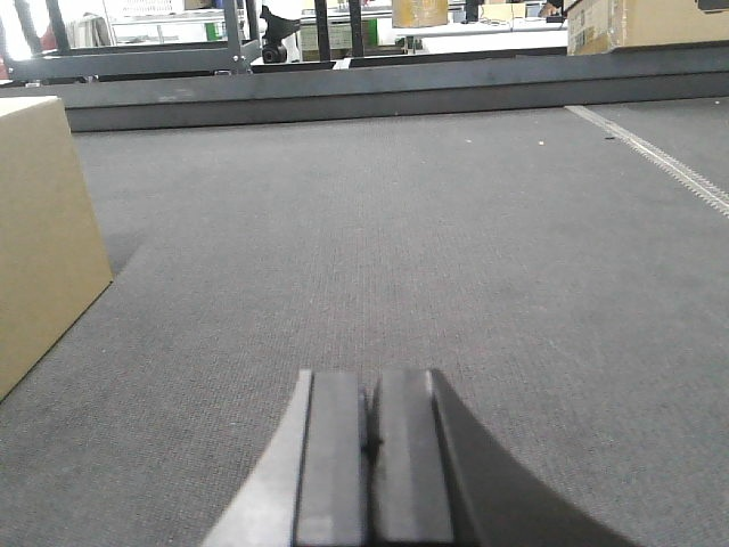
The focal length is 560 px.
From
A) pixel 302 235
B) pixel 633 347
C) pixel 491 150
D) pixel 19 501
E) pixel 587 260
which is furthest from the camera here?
pixel 491 150

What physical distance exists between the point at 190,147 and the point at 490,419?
681mm

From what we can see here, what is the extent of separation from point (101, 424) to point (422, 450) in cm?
27.7

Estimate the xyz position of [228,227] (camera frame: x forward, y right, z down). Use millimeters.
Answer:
(560, -134, -27)

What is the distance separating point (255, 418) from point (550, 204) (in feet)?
1.213

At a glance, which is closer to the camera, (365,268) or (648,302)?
(648,302)

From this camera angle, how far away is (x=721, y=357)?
309mm

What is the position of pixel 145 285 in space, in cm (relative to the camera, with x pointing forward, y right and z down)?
(45.3, -17.5, 2.5)

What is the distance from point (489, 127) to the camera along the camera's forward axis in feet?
2.711

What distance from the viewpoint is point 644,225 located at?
0.505 meters

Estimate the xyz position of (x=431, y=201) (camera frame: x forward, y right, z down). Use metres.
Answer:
(0.592, 0.071, -0.056)

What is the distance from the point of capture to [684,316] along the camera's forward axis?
36.3cm

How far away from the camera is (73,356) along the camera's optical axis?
0.358 m

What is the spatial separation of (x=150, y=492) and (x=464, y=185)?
45.4cm

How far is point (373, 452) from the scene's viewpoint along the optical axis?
9.2cm

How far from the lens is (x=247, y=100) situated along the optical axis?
949mm

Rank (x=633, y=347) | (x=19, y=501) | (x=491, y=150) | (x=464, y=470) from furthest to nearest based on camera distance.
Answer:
(x=491, y=150) > (x=633, y=347) > (x=19, y=501) > (x=464, y=470)

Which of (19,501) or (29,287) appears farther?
(29,287)

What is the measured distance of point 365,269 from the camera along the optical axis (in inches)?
18.31

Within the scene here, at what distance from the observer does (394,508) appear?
0.076 m

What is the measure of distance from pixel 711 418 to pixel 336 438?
0.887ft

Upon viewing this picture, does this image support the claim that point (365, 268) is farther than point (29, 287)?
Yes

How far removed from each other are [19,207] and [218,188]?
11.96 inches
